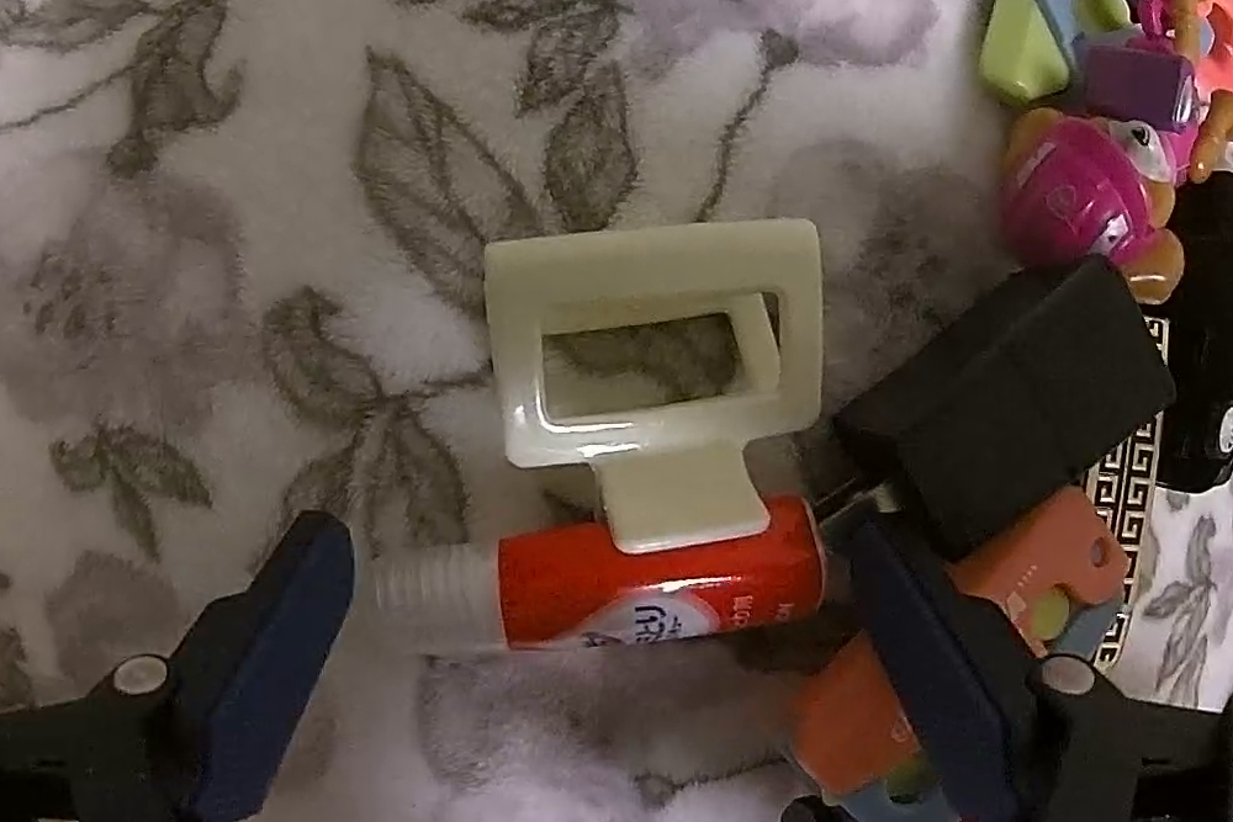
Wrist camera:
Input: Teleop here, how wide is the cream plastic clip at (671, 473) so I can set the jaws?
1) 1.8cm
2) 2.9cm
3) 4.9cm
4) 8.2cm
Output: 3) 4.9cm
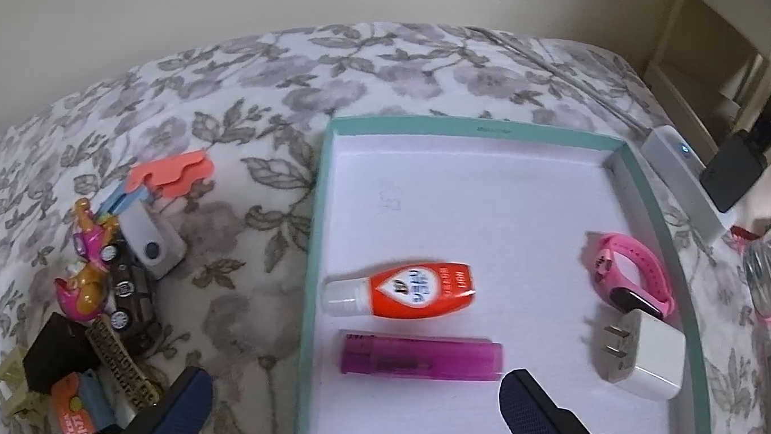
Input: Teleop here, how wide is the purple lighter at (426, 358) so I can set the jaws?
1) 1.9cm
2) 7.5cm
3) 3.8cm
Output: 1) 1.9cm
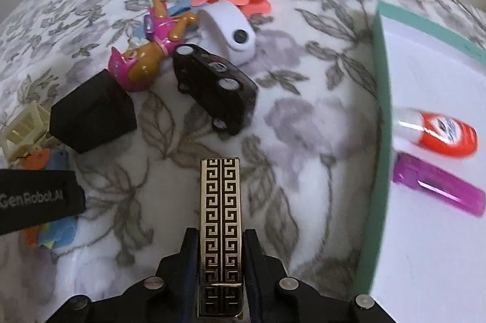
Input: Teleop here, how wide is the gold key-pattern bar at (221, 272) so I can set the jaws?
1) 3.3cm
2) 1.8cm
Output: 2) 1.8cm
